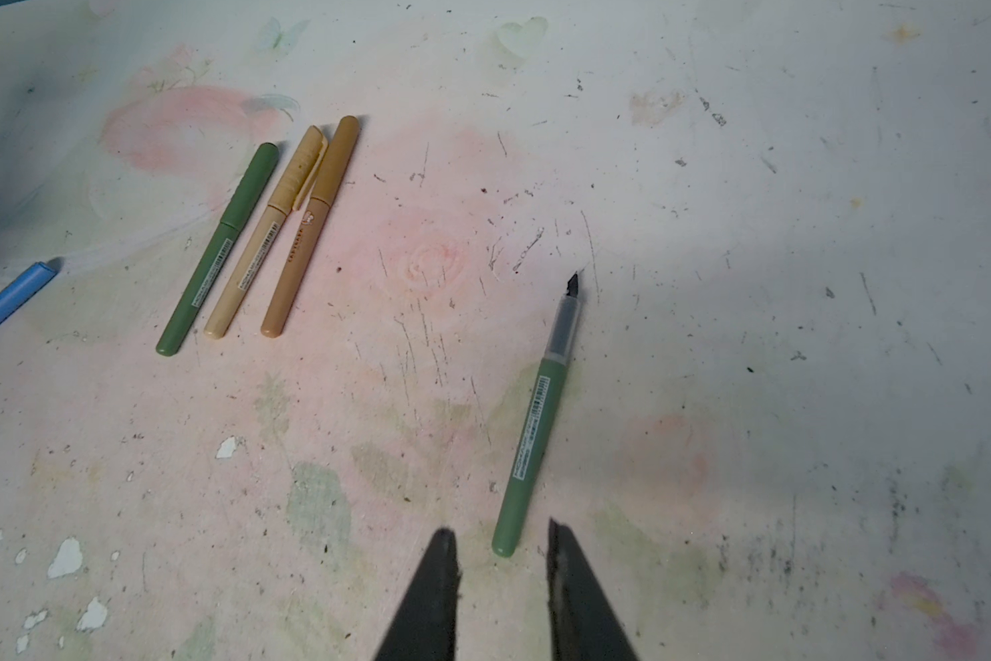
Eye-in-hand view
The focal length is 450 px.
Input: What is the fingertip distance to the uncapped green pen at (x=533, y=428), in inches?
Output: 4.3
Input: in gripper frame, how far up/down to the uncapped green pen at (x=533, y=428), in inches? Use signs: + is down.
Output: 2.1
